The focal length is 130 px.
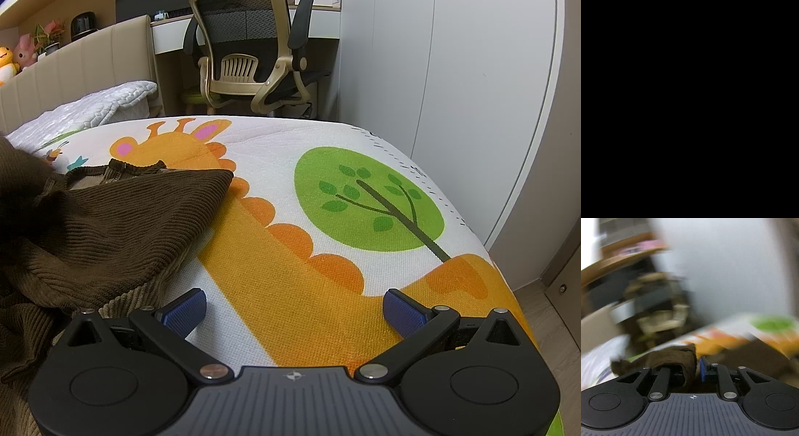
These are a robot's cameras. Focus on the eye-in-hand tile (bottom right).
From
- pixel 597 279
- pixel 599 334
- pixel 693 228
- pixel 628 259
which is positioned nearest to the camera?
pixel 693 228

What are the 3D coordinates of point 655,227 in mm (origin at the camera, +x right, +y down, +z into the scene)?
(-552, -1544, 1443)

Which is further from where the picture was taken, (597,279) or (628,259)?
(628,259)

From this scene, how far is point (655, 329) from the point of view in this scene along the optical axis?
3.772ft

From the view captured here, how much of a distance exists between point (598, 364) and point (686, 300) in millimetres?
817

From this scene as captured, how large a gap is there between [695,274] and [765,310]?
79.9 centimetres

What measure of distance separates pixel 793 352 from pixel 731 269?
777 mm

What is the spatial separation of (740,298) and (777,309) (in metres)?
0.31

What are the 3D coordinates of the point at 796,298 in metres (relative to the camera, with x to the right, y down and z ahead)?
(0.691, -0.193, 0.584)

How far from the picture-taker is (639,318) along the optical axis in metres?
1.20

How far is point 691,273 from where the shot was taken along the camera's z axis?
1294 millimetres

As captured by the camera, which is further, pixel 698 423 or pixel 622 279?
pixel 622 279

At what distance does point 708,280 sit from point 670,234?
2.719ft

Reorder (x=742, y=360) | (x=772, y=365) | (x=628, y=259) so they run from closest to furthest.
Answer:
1. (x=772, y=365)
2. (x=742, y=360)
3. (x=628, y=259)

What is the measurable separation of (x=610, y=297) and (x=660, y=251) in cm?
90.8

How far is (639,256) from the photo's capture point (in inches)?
57.06

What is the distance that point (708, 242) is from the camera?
84.4 cm

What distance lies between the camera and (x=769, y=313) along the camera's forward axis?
0.71m

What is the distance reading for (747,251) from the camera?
62.2 centimetres

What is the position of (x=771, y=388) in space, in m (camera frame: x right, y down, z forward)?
(0.048, 0.037, 0.057)

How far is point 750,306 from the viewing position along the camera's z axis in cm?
82.9

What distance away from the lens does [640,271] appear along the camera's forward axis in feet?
2.99

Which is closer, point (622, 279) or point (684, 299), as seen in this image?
point (684, 299)
